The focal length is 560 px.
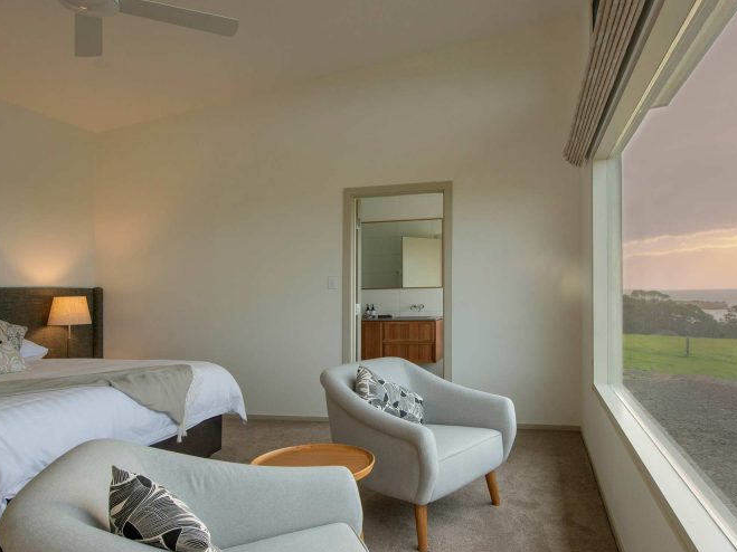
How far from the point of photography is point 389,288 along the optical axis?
298 inches

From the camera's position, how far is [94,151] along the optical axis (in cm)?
573

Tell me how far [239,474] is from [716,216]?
5.09ft

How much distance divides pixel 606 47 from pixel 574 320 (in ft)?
8.53

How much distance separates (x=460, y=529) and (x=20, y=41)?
13.3ft

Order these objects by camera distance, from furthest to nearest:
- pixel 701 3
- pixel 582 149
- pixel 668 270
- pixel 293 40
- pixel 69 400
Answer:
pixel 293 40
pixel 582 149
pixel 69 400
pixel 668 270
pixel 701 3

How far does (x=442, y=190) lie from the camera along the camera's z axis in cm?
469

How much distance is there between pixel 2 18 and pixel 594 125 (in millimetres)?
3521

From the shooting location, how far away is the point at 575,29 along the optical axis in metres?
4.39

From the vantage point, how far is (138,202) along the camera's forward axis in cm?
558

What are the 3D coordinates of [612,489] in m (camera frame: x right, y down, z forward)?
(1.17, 1.02, 2.63)

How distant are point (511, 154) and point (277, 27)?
2035mm

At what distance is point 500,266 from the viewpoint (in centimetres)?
453

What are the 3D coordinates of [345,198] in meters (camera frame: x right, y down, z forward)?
(-0.20, -0.68, 4.93)

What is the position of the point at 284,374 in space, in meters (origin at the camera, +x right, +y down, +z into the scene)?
(-0.73, 0.87, 5.04)

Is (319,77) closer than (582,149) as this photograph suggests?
No

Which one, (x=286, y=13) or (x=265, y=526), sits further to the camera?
(x=286, y=13)

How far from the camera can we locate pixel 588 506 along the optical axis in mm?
2896

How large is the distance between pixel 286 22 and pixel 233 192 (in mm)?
1768

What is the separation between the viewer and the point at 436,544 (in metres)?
2.51

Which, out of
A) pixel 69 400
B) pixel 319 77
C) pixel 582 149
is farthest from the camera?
pixel 319 77

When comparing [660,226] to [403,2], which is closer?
[660,226]

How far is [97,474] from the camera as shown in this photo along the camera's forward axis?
139 centimetres
